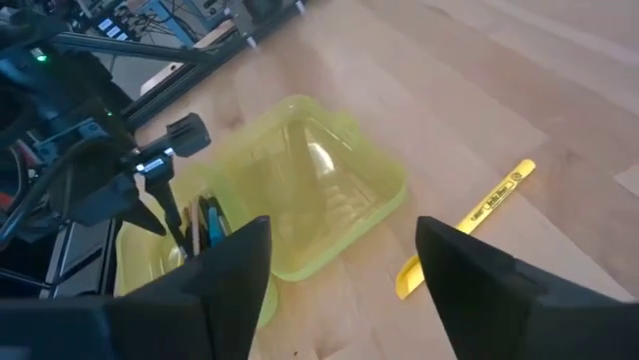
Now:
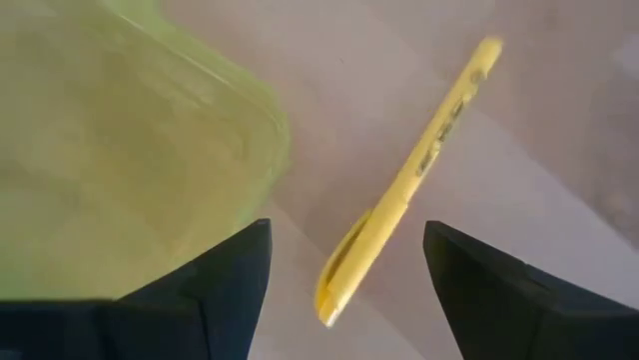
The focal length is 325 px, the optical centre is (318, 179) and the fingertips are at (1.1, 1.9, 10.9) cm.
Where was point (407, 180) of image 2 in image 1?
[466, 222]
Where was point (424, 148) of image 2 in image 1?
[479, 207]
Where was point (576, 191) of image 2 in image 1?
[584, 249]
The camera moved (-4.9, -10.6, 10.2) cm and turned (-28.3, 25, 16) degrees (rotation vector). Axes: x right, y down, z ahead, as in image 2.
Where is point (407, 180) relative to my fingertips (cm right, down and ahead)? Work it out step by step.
In image 1: (466, 222)
Lens distortion: small
With the camera's turn undone = (466, 222) rotated by (28.3, -25, -16) degrees = (302, 36)
Parallax in y = 36 − 180 = -144 px
Pixels from centre = 36 − 179 = -143 px
Depth = (focal length × move down − pixels from centre × move ahead) / parallax = (325 × (-10.6) − (-143) × 10.2) / (-144) = (-3445 − (-1458.6)) / (-144) = -1986.4 / (-144) = 13.8 cm
Right of the camera = (x − centre x) × depth / focal length = (407 − 318) × 13.8 / 325 = 3.8 cm
Down from the camera = (y − centre y) × depth / focal length = (180 − 179) × 13.8 / 325 = 0.0 cm
From the fingertips = (right, down, depth) − fingertips = (3.8, 0.0, 13.8) − (1.1, 1.9, 10.9) = (2.7, -1.9, 2.9) cm
Would closing now pinch that exact spot? no
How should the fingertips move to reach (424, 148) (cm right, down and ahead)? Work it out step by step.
In image 1: (479, 207)
Lens distortion: small
With the camera's turn undone = (479, 207) rotated by (28.3, -25, -16) degrees = (311, 17)
Parallax in y = 17 − 148 = -131 px
Pixels from centre = 17 − 179 = -162 px
Depth = (focal length × move down − pixels from centre × move ahead) / parallax = (325 × (-10.6) − (-162) × 10.2) / (-131) = (-3445 − (-1652.4)) / (-131) = -1792.6 / (-131) = 13.7 cm
Right of the camera = (x − centre x) × depth / focal length = (424 − 318) × 13.7 / 325 = 4.5 cm
Down from the camera = (y − centre y) × depth / focal length = (148 − 179) × 13.7 / 325 = -1.3 cm
From the fingertips = (right, down, depth) − fingertips = (4.5, -1.3, 13.7) − (1.1, 1.9, 10.9) = (3.4, -3.2, 2.8) cm
Would closing now pinch that exact spot? no
